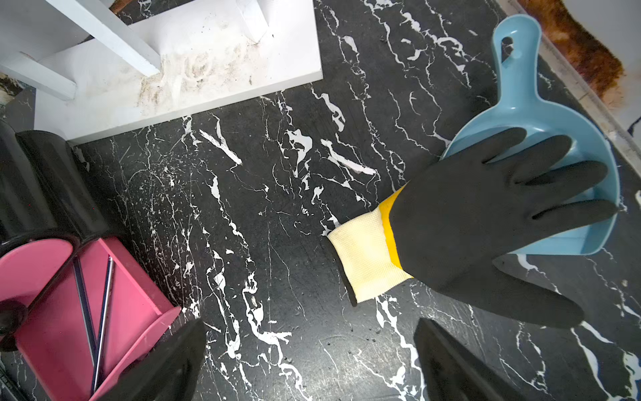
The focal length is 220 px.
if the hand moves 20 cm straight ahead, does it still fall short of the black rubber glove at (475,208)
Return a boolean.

false

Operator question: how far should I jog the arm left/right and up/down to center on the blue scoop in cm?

right 21.4 cm, up 6.1 cm

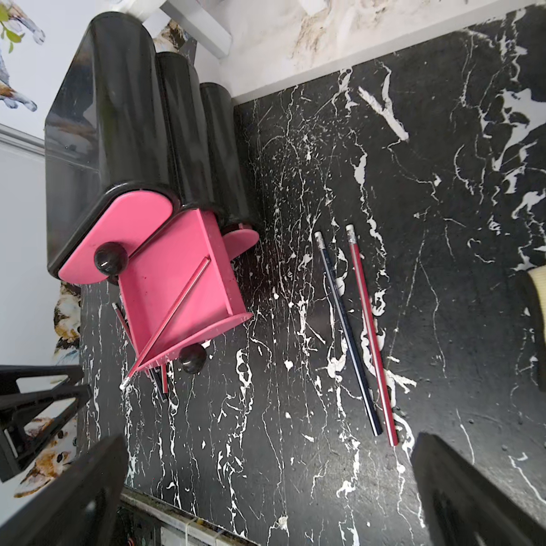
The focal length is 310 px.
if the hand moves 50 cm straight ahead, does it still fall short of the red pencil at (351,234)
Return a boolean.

false

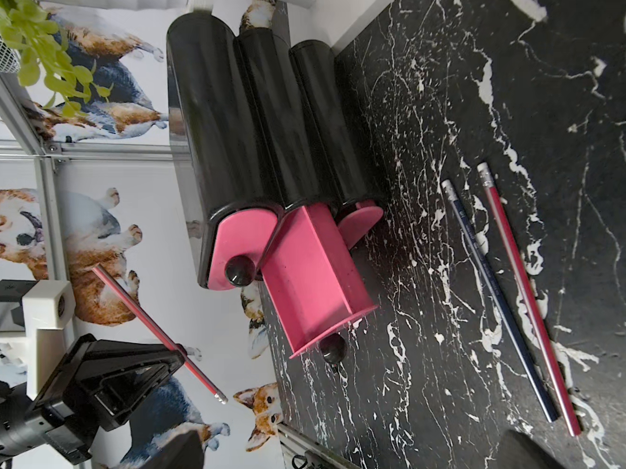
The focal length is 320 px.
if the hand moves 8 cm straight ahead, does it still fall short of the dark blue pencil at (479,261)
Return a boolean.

true

